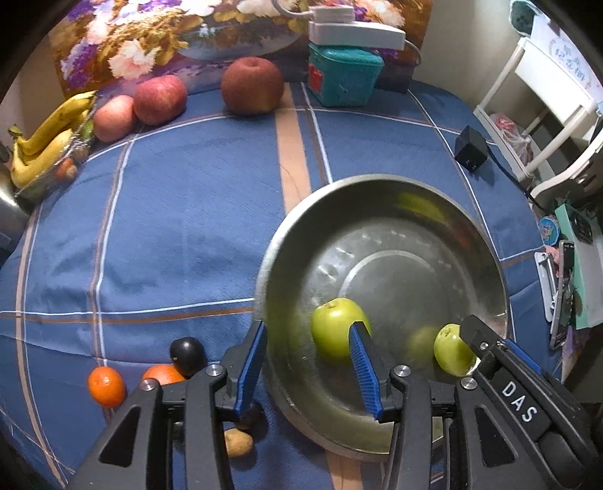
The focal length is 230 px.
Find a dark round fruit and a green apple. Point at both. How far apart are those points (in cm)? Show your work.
Dark round fruit: pixel (187, 352), depth: about 13.8 cm
Green apple: pixel (334, 319), depth: about 13.8 cm
Difference in the image plane: about 10.3 cm
Depth difference = 13.8 - 13.8 = 0.0 cm
Distance = sqrt(difference in the image plane^2 + depth difference^2) = sqrt(10.3^2 + 0.0^2) = 10.3 cm
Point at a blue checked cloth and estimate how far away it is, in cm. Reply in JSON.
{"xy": [147, 254], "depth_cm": 17.3}
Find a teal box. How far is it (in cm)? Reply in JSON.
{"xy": [342, 75], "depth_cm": 20.4}
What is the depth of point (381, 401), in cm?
6.4
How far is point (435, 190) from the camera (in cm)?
18.5
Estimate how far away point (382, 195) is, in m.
0.19
